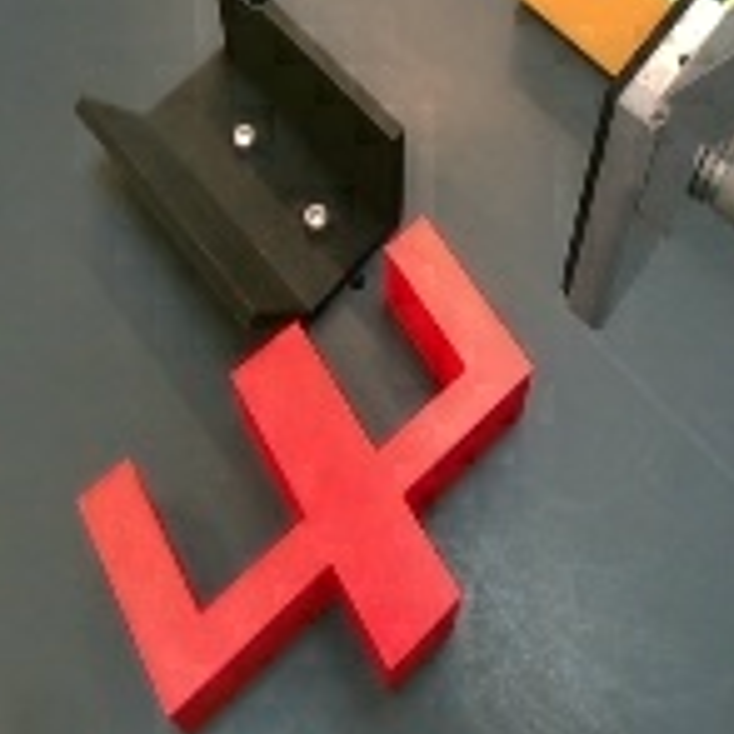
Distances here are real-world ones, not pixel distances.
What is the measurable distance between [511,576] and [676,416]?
87 mm

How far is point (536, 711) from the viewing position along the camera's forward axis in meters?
0.281

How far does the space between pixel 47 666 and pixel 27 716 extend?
1.3cm

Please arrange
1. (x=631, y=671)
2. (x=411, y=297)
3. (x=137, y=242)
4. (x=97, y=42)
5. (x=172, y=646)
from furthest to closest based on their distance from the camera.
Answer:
(x=97, y=42)
(x=137, y=242)
(x=411, y=297)
(x=631, y=671)
(x=172, y=646)

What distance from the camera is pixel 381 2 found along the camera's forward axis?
40.8 cm

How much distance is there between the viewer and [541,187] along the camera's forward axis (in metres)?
0.362

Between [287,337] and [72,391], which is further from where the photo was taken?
[72,391]

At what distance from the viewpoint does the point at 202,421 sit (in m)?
0.323

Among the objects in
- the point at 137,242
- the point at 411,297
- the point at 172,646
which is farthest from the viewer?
the point at 137,242

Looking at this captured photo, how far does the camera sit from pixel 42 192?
14.41 inches

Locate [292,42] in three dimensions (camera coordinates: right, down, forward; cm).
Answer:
(-3.3, -10.7, 33.5)

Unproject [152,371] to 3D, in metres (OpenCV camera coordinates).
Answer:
(-0.090, 0.001, 0.332)

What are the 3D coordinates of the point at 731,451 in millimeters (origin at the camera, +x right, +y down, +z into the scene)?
(147, 25, 314)

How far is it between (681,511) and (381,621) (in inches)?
4.97

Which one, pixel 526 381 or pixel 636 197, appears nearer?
pixel 636 197

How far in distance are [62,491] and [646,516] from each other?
0.229m

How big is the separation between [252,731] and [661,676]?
14.5cm

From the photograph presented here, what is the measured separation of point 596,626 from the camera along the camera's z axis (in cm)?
29.1

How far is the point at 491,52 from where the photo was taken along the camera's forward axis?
1.290 feet

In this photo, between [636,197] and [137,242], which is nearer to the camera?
[636,197]

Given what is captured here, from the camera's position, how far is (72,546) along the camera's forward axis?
12.03 inches

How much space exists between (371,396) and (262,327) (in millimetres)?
51

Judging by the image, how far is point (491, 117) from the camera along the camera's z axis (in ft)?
1.239
